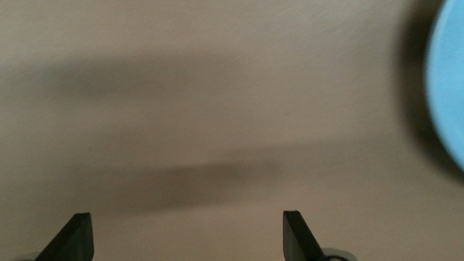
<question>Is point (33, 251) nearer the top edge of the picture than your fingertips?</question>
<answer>no</answer>
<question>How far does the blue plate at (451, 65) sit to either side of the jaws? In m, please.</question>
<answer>0.173 right</answer>
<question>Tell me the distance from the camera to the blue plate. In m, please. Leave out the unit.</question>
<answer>0.215</answer>
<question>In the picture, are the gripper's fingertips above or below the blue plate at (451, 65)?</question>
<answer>below</answer>
